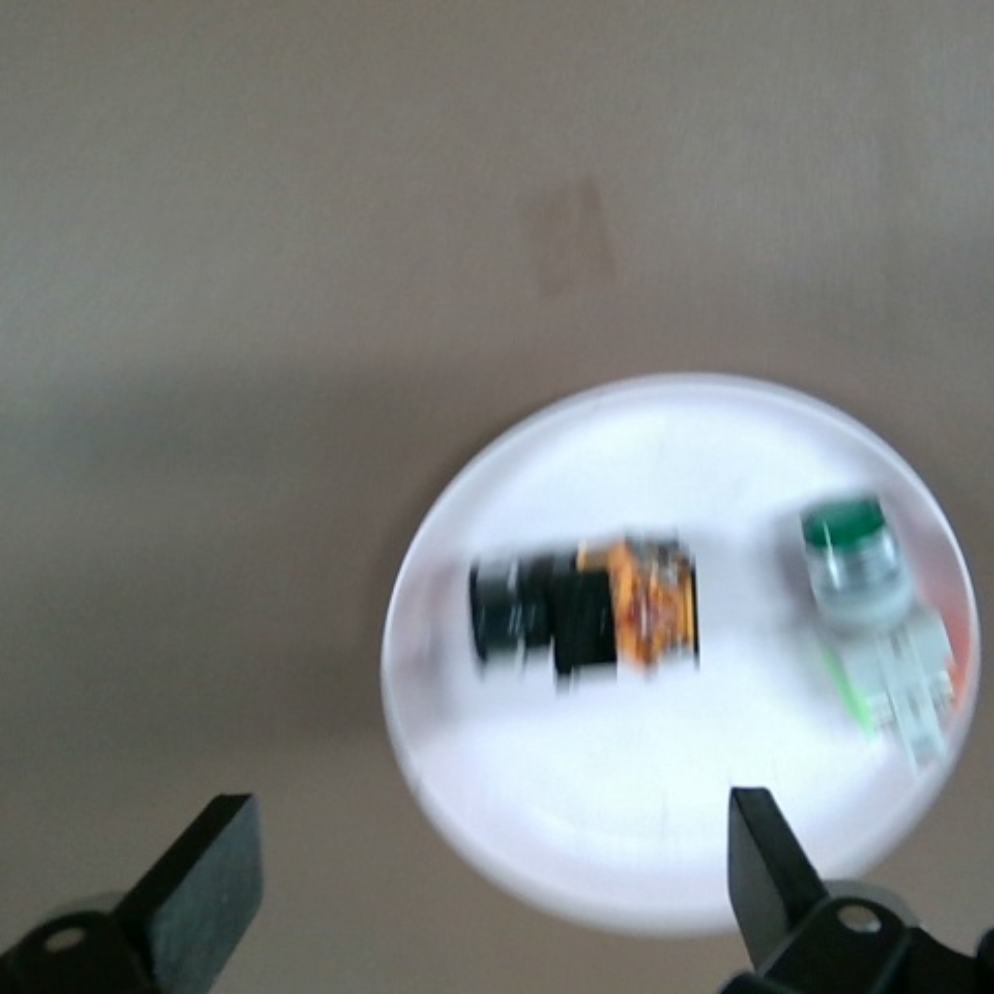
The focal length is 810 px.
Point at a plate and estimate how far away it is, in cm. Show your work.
Position in the image: (580, 792)
Edges: (401, 762), (956, 538)
Apparent span = sqrt((956 - 401)^2 + (762 - 538)^2) = 598 px
Actual span ≈ 18.5 cm
Distance from the camera = focal length * actual span / apparent span = 810 * 18.5 / 598 = 25.1 cm
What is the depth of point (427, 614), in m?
0.25
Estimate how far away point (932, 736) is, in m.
0.23
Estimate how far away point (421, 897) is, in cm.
28.9
